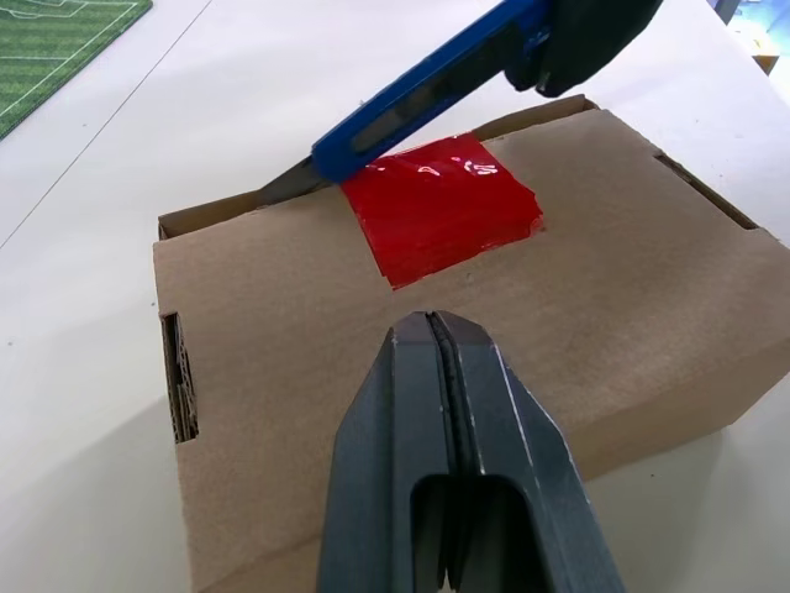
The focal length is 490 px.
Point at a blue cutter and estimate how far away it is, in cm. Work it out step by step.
Pixel: (506, 33)
Opposite edges: (391, 83), (421, 125)
Span in pixels = sqrt((421 - 391)^2 + (125 - 83)^2) = 52 px
Physical span ≈ 1.5 cm
Depth = focal length * physical span / span in pixels = 490 * 1.5 / 52 = 14.1 cm
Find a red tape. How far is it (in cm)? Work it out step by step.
Pixel: (435, 204)
Opposite edges: (364, 233), (510, 175)
Span in pixels = sqrt((510 - 364)^2 + (233 - 175)^2) = 157 px
Physical span ≈ 4.3 cm
Depth = focal length * physical span / span in pixels = 490 * 4.3 / 157 = 13.4 cm
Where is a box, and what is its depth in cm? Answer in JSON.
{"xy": [640, 314], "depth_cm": 11.1}
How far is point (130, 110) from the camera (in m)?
0.341
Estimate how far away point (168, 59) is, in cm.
39.0
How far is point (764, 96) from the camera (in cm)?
31.8
